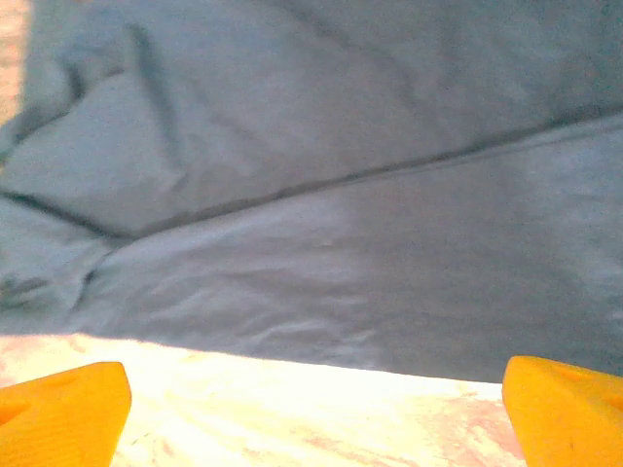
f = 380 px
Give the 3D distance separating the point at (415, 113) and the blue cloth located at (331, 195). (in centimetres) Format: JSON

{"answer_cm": 6.8}

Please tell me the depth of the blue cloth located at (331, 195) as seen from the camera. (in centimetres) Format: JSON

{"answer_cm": 23.7}

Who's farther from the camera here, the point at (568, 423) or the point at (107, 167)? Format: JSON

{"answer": "point at (107, 167)"}

